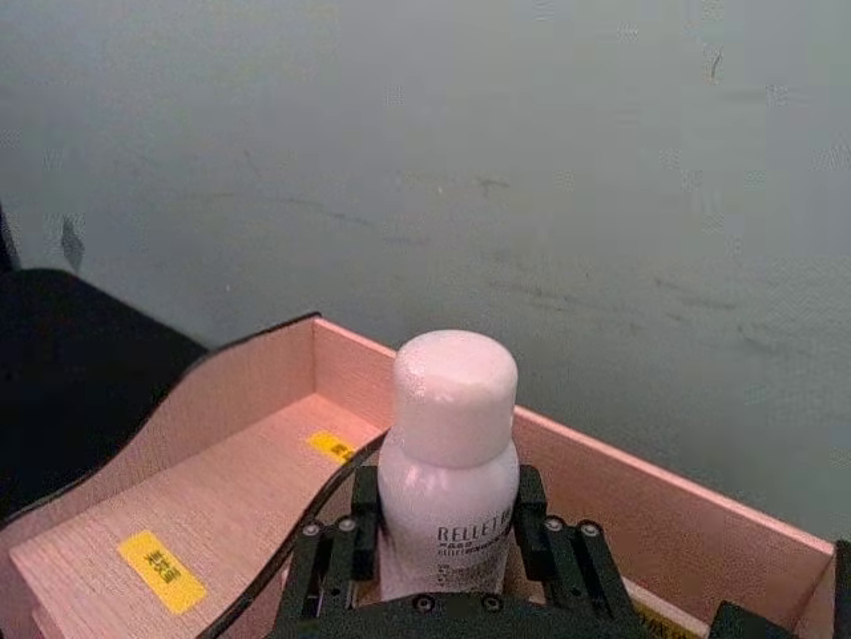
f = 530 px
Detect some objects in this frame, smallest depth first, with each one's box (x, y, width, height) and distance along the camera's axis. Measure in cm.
- wooden shelf organizer: [0, 317, 832, 322], 27.1 cm
- black chair: [0, 237, 205, 292], 49.9 cm

